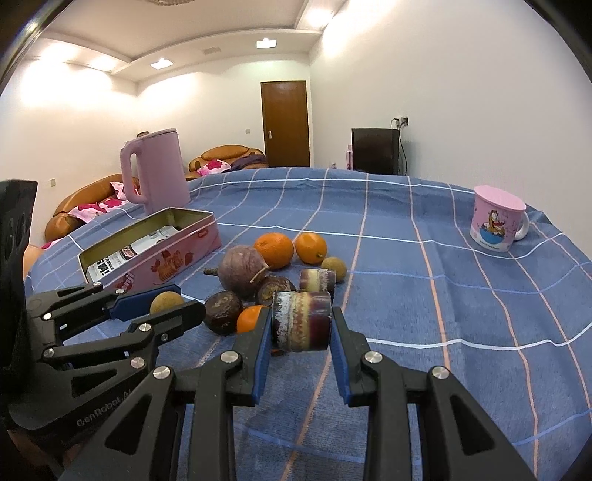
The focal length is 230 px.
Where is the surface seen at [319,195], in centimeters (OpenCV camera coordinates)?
(4.3, -12.0, 44.6)

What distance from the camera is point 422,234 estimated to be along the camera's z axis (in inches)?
12.28

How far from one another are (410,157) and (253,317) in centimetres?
171.0

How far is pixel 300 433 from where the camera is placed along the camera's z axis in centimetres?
10.1

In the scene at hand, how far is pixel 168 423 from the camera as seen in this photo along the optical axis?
0.149 feet

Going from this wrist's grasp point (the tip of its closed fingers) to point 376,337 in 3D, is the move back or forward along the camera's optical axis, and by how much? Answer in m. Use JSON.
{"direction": "forward", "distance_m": 0.032}

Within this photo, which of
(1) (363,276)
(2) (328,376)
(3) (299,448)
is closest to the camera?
(3) (299,448)

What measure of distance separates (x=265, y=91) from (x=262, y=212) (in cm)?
435.2

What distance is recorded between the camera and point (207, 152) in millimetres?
3518

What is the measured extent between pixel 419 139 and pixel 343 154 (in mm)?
1598

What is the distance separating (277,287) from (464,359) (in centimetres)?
16.3

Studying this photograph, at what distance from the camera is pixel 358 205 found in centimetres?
41.5

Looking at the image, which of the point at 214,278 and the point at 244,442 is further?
the point at 214,278

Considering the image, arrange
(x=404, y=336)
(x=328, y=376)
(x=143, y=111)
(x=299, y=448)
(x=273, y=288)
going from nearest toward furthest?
(x=299, y=448) < (x=328, y=376) < (x=404, y=336) < (x=273, y=288) < (x=143, y=111)

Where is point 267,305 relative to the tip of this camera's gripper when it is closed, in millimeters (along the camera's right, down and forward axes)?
(-26, 5, 50)

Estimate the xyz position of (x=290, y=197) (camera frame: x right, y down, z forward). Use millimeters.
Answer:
(-16, -120, 462)

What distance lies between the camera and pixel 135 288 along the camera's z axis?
20.5cm

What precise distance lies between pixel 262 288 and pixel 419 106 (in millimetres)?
1652

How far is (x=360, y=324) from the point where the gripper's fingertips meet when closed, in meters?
0.071

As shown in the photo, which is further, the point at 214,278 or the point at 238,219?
the point at 238,219

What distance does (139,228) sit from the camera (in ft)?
1.047

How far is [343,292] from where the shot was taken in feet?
0.699

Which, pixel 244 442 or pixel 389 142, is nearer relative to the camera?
pixel 244 442

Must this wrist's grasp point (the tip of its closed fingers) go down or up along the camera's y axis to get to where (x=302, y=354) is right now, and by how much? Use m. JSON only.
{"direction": "down", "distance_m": 0.036}

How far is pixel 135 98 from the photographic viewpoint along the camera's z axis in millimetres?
2864

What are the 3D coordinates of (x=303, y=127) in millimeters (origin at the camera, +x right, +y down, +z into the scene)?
(94, -2492, 3975)

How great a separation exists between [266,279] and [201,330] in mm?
74
